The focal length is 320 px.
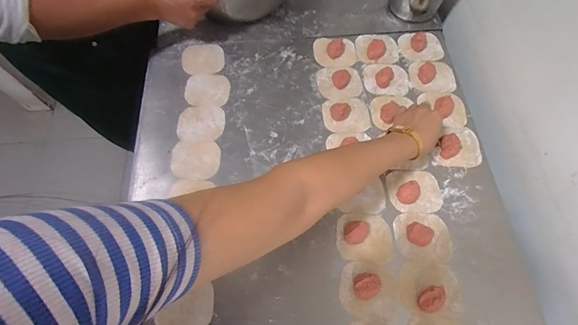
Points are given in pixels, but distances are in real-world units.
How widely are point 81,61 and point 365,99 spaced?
0.62 meters

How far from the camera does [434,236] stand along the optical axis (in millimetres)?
492

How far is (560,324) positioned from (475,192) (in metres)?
0.21

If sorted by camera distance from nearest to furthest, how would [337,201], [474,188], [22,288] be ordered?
1. [22,288]
2. [337,201]
3. [474,188]

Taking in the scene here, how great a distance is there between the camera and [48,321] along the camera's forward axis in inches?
5.64

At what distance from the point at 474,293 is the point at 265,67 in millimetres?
522

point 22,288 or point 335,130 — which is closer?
point 22,288

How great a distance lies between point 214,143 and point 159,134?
10.2 centimetres

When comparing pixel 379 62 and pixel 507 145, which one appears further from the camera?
pixel 379 62

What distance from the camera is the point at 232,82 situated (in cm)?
62.1

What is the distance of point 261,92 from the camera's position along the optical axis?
0.61 metres

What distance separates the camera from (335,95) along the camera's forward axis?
0.61 meters

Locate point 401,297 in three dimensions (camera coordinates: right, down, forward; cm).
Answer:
(16.0, 19.3, 45.5)

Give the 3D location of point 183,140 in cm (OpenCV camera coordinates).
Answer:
(-18.7, -4.0, 56.6)

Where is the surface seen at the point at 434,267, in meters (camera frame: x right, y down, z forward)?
(0.216, 0.156, 0.473)

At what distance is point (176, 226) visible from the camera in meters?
0.21

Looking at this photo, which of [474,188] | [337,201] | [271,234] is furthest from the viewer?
[474,188]

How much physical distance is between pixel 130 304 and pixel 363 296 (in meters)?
0.36

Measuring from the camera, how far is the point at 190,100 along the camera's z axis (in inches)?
23.56

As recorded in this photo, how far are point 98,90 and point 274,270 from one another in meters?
0.64

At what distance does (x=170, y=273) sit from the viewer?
19.5 cm

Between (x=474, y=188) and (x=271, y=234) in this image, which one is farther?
(x=474, y=188)

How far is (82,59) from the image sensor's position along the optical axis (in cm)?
69.8
